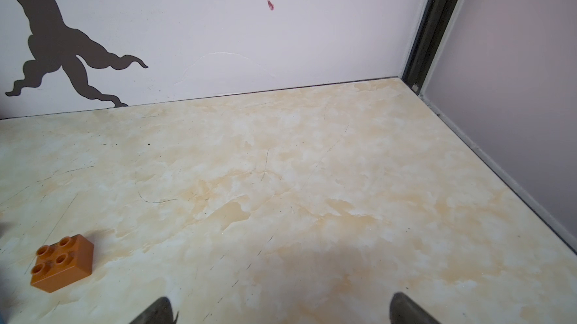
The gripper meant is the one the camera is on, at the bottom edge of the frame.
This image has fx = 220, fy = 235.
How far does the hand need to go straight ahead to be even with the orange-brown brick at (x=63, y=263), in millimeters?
68mm.
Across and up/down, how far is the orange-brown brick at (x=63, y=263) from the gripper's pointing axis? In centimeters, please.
Left by 17.8cm, down by 4.8cm.
